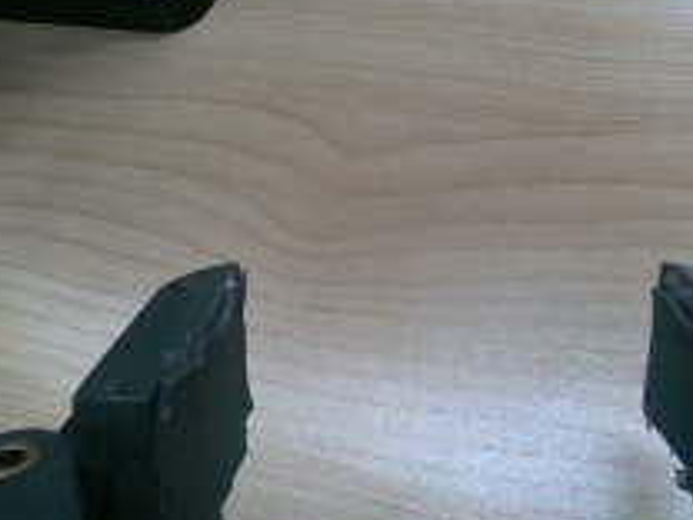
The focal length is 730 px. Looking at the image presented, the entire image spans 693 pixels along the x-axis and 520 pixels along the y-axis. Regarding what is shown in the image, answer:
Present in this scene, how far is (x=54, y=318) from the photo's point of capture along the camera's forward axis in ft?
0.595

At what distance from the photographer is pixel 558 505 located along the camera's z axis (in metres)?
0.132

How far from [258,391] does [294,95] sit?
84 millimetres

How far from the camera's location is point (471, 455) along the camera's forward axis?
0.460ft

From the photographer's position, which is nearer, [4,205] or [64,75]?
[4,205]

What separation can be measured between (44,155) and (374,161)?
0.098m

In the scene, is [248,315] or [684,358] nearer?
[684,358]

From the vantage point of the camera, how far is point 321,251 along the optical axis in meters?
0.172

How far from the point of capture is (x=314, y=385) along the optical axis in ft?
0.511

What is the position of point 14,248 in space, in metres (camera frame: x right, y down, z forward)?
(-0.088, -0.003, 0.196)

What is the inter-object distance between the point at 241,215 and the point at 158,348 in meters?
0.108

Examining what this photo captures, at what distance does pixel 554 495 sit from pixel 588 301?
0.041 m

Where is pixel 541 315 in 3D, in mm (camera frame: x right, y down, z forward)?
(41, 12, 151)

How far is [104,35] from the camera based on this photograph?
9.15 inches

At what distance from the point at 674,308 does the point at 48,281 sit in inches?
6.04

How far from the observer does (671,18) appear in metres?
0.180

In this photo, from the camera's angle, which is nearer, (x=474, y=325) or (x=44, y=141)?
(x=474, y=325)

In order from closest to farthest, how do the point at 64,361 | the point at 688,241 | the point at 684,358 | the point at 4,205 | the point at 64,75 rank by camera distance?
the point at 684,358 → the point at 688,241 → the point at 64,361 → the point at 4,205 → the point at 64,75

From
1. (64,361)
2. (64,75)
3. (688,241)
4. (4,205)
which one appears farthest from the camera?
(64,75)

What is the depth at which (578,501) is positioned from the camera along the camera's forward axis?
131mm

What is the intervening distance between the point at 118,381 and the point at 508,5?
6.43 inches

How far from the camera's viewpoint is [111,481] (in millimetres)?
69

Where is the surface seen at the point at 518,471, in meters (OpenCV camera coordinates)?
(0.033, 0.040, 0.136)
